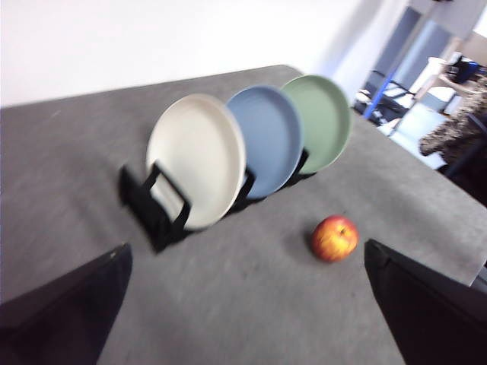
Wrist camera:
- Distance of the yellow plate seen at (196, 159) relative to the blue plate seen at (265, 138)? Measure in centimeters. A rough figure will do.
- 14 cm
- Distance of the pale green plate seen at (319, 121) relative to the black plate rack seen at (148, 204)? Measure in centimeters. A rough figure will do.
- 39 cm
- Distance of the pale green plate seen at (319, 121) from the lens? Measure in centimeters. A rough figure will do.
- 71 cm
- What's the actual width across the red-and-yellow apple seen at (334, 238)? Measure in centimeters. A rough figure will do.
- 9 cm
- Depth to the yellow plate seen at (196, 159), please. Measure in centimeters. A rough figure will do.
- 57 cm
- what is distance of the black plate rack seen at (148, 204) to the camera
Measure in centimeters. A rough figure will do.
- 51 cm
